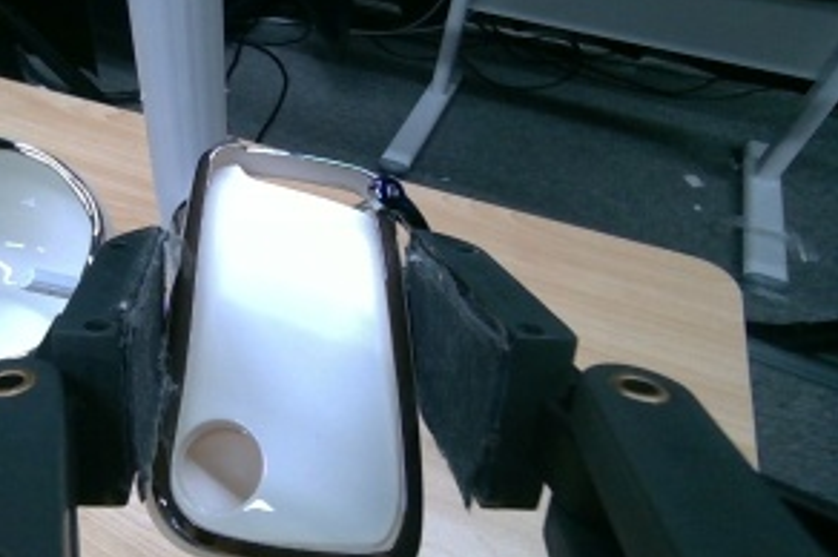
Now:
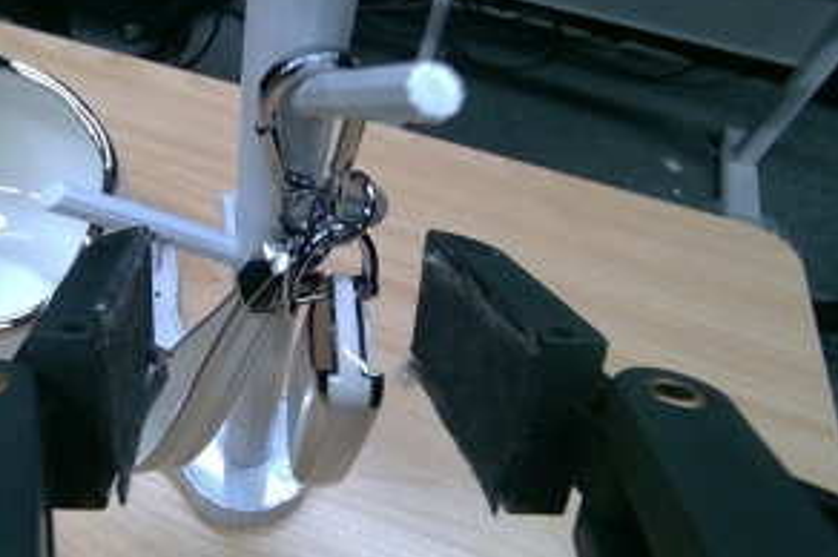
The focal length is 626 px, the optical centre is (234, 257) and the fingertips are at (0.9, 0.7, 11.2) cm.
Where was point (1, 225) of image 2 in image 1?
[9, 275]
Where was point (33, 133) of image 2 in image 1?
[37, 198]
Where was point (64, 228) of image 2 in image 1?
[64, 277]
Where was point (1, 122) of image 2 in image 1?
[10, 190]
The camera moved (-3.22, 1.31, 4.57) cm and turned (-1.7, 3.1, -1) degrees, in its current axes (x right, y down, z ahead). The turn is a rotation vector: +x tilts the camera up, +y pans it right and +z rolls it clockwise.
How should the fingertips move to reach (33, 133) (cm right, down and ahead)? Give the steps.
Same point in image 1: (37, 198)
Lens distortion: small
With the camera's turn undone = (37, 198) rotated by (1.7, -3.1, 1) degrees = (0, 174)
Disparity in y = 174 − 133 = 41 px
Pixels from centre = 174 − 257 = -83 px
Depth = (focal length × move down − pixels from centre × move ahead) / disparity = (626 × 1.31 − (-83) × 4.57) / 41 = (820.06 − (-379.31)) / 41 = 1199.37 / 41 = 29.3 cm
Right of the camera = (x − centre x) × depth / focal length = (33 − 234) × 29.3 / 626 = -9.4 cm
Down from the camera = (y − centre y) × depth / focal length = (133 − 257) × 29.3 / 626 = -5.8 cm
From the fingertips = (right, down, depth) − fingertips = (-9.4, -5.8, 29.3) − (0.9, 0.7, 11.2) = (-10.3, -6.5, 18.1) cm
Would the fingertips close on that exact spot? no
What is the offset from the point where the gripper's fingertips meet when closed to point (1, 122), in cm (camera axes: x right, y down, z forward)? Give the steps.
Same point in image 1: (10, 190)
Lens distortion: small
With the camera's turn undone = (10, 190) rotated by (1.7, -3.1, 1) degrees = (-29, 165)
Disparity in y = 165 − 122 = 43 px
Pixels from centre = 165 − 257 = -92 px
Depth = (focal length × move down − pixels from centre × move ahead) / disparity = (626 × 1.31 − (-92) × 4.57) / 43 = (820.06 − (-420.44)) / 43 = 1240.5 / 43 = 28.8 cm
Right of the camera = (x − centre x) × depth / focal length = (1 − 234) × 28.8 / 626 = -10.7 cm
Down from the camera = (y − centre y) × depth / focal length = (122 − 257) × 28.8 / 626 = -6.2 cm
From the fingertips = (right, down, depth) − fingertips = (-10.7, -6.2, 28.8) − (0.9, 0.7, 11.2) = (-11.6, -6.9, 17.6) cm
Would the fingertips close on that exact spot? no
